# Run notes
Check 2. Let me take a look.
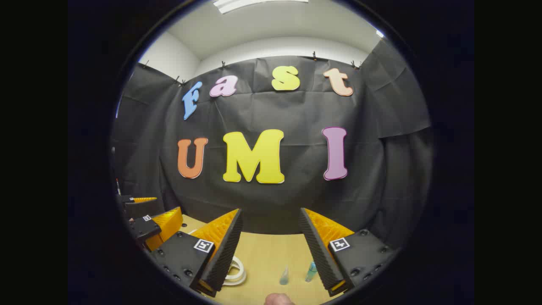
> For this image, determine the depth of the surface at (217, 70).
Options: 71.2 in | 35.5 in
35.5 in
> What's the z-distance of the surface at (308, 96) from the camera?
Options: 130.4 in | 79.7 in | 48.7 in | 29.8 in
29.8 in
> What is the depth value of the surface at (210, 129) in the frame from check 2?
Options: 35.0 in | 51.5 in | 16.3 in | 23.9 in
35.0 in
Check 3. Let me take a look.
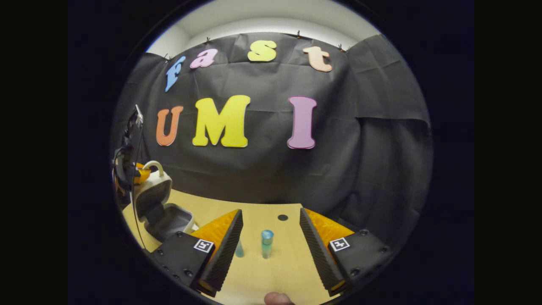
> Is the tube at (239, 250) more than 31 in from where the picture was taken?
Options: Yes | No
No
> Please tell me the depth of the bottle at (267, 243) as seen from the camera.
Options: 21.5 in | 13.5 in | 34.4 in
13.5 in
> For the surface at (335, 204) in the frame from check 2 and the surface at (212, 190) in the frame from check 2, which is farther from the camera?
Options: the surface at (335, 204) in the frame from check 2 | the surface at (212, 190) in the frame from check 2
the surface at (212, 190) in the frame from check 2
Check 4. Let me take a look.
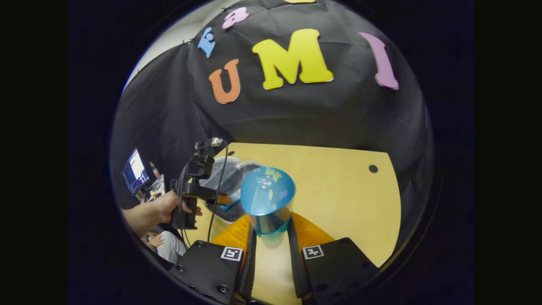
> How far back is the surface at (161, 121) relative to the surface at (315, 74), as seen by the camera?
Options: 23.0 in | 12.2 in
12.2 in
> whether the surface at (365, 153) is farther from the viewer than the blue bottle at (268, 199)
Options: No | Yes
Yes
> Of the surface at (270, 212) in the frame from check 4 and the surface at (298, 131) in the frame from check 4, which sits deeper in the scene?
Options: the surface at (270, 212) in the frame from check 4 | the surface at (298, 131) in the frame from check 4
the surface at (298, 131) in the frame from check 4
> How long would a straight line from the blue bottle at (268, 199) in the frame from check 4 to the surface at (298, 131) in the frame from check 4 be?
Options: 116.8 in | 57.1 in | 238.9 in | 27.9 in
27.9 in
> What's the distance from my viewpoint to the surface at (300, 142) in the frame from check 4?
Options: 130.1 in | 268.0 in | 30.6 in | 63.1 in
30.6 in
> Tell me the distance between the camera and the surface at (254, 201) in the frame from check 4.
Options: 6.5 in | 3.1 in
3.1 in
